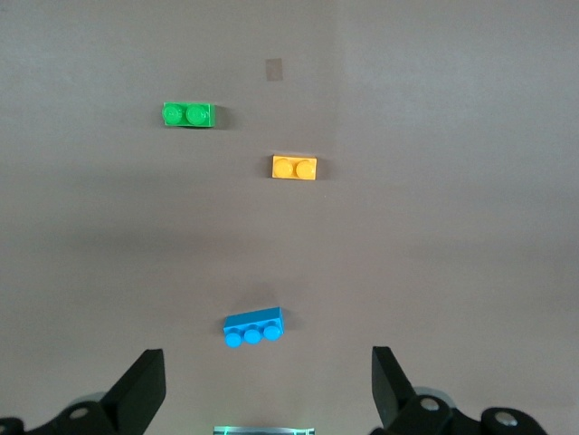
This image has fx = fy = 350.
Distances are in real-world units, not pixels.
1. Between the spot at 519,45 and the spot at 282,310, how far is it?
approx. 54.1 cm
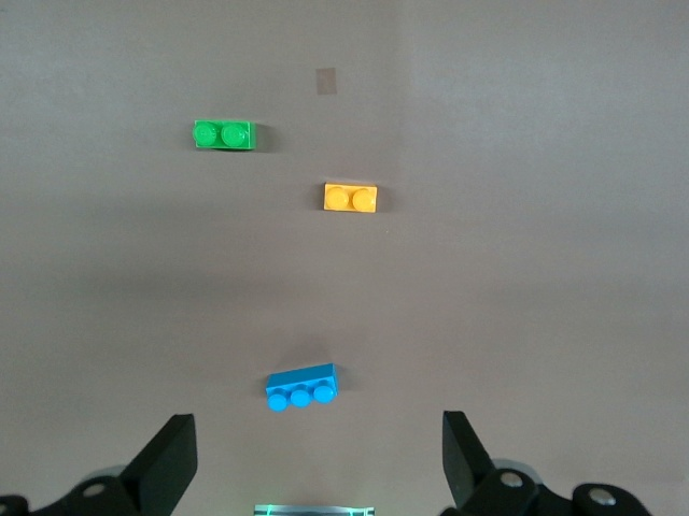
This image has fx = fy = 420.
2. Between the spot at 156,339 and the spot at 183,450, how far is it?
approx. 48.9 cm
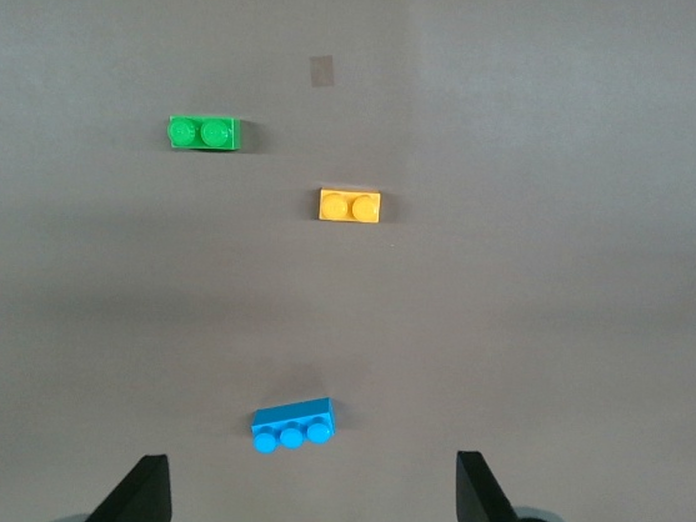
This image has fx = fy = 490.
3. Between the spot at 529,427 and the spot at 88,391, how far is it?
approx. 55.3 cm
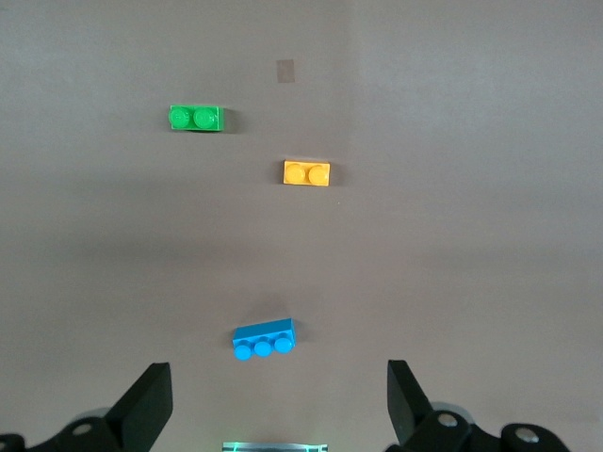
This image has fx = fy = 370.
4. Between the spot at 98,231 and the spot at 334,139, how far is it?
approx. 38.0 cm
